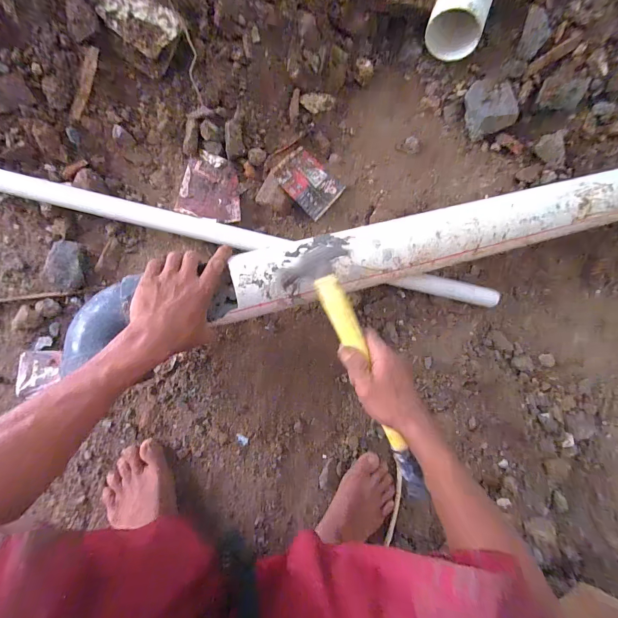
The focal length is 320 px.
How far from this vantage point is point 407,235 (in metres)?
0.447

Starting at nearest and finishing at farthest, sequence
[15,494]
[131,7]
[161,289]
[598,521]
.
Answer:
[15,494] < [161,289] < [131,7] < [598,521]

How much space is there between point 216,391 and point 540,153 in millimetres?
751

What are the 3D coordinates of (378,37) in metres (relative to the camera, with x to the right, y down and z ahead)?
(0.130, -0.504, 0.591)

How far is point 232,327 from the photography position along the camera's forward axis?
528mm

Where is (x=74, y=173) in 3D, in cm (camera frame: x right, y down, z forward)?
(-37.0, -21.5, 50.2)

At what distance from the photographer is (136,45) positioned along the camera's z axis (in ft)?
1.505

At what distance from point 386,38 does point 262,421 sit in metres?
0.731

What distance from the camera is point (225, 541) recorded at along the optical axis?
0.482 metres

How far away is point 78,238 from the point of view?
1.652ft

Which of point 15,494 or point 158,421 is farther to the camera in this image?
point 158,421

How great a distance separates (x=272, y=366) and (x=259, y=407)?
70mm

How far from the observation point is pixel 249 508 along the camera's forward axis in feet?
1.650

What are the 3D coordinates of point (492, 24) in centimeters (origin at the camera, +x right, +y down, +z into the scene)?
(33.5, -51.7, 57.9)

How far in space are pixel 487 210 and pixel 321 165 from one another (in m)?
0.282

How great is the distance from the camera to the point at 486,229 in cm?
46.7

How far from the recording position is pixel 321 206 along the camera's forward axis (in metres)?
0.548

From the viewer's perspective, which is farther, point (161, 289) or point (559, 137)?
point (559, 137)

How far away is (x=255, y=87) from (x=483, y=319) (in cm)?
55.1

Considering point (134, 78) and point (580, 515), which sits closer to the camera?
point (134, 78)

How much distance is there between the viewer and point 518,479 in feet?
1.783

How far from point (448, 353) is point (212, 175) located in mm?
502

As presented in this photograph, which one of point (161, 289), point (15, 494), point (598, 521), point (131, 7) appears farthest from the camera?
point (598, 521)
